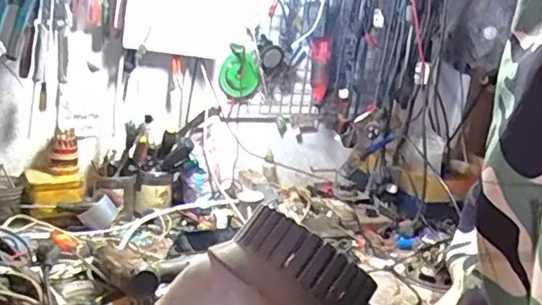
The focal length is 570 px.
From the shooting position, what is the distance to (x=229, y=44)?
1.216 meters

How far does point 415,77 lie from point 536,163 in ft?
3.238

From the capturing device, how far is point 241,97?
124.5 centimetres

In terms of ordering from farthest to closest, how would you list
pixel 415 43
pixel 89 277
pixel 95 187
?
pixel 415 43 → pixel 95 187 → pixel 89 277

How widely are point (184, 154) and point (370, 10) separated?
0.527 meters

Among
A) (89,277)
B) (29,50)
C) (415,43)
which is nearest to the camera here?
(89,277)

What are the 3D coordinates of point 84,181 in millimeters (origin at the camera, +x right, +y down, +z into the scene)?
(-350, 54, 1059)

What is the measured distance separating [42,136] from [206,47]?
0.373m

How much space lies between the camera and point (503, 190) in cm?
29.6

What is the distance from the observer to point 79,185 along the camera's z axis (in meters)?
1.056

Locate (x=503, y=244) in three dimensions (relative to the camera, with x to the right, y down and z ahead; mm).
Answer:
(120, 47, 301)

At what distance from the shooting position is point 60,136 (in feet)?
3.466

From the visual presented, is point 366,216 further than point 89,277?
Yes

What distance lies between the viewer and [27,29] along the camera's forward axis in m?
0.957

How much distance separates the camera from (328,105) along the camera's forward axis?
135.6 cm

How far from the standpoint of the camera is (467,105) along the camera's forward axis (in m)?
1.479

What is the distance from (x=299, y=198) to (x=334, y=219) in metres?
0.081

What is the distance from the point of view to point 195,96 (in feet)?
3.900

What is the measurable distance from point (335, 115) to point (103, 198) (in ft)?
1.964

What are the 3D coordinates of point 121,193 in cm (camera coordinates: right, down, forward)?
(-29.2, 8.0, 110.4)

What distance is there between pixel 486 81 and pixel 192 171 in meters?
0.787

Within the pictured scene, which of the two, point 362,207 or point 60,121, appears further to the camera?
point 362,207

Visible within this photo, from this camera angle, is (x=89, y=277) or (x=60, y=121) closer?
(x=89, y=277)
